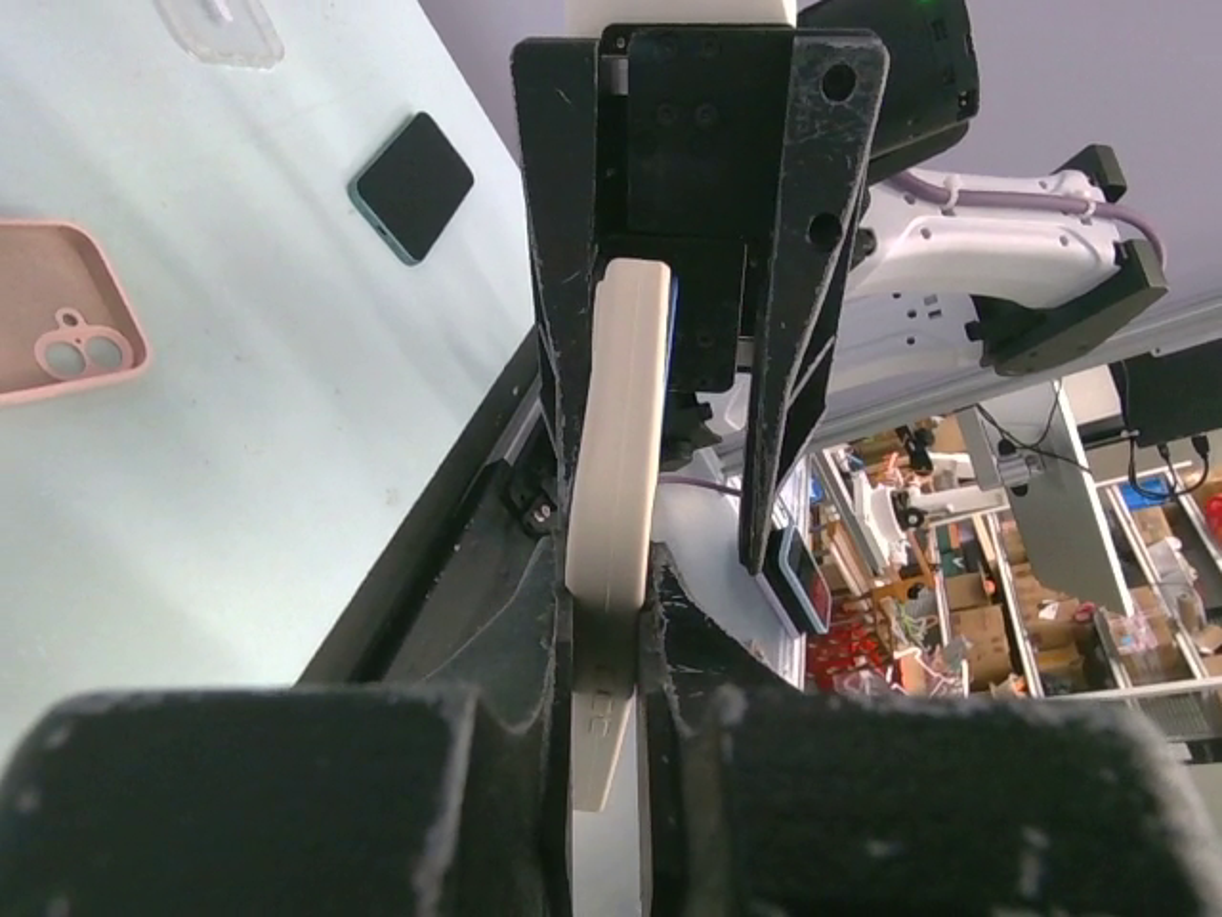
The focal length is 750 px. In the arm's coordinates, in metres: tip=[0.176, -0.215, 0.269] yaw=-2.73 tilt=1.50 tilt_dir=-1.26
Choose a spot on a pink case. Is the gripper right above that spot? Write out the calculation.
Pink case: pixel (69, 329)
Spot straight below the gripper: (20, 729)
Gap right in the image ≈ -0.044 m, after correcting for the viewing angle (in raw pixels, the point is right of the landing spot)
Gap up in the image ≈ 0.162 m
Image right, in the arm's axes = (cos(yaw), sin(yaw)) = (cos(-2.73), sin(-2.73)) = (-0.916, -0.400)
Image up, in the arm's axes = (-sin(yaw), cos(yaw)) = (0.400, -0.916)
Move = gap right × image right + gap up × image up = -0.044 × (-0.916, -0.400) + 0.162 × (0.400, -0.916) = (0.105, -0.131) m
Target = tip + move = (0.176, -0.215) + (0.105, -0.131) = (0.281, -0.346) m
Distance to move = √(0.105² + (-0.131)²) = 0.168 m
Lined up (within 0.02 m)? 0.168 ≥ 0.02, so no
